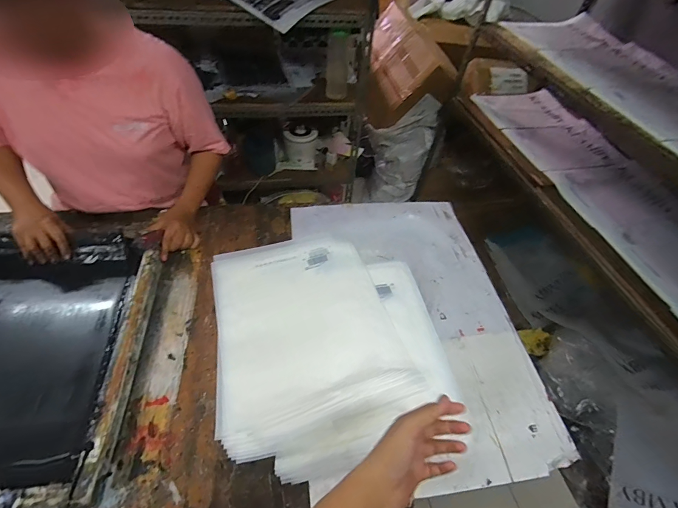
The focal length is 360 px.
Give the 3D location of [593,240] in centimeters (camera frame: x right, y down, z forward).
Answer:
(79.2, -4.1, 112.1)

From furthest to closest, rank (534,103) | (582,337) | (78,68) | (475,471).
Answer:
(534,103), (582,337), (78,68), (475,471)

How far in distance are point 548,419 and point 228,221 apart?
2.749 feet

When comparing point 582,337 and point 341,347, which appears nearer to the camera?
point 341,347

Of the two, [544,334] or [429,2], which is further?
[429,2]

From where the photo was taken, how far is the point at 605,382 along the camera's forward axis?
1.26m

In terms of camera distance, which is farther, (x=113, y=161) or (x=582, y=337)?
(x=582, y=337)

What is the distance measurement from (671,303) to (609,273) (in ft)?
0.50

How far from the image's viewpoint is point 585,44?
1.43 meters

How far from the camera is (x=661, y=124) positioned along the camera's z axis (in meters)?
0.97

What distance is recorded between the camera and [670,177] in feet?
3.08

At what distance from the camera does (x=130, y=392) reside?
64.9cm

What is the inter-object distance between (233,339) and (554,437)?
0.62 meters

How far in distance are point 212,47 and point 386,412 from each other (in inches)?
60.36

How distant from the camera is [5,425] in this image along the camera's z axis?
1.960 ft

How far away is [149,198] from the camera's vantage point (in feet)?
3.05

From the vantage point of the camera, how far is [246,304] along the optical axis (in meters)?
0.78

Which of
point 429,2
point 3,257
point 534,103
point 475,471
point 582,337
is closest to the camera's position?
point 475,471

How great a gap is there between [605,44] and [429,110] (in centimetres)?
68.8

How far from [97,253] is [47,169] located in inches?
9.98

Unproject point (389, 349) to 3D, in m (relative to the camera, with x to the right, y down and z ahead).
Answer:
(0.103, 0.193, 0.728)

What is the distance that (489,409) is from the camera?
65.6 centimetres

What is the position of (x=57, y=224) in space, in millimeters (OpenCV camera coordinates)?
(-608, -64, 777)
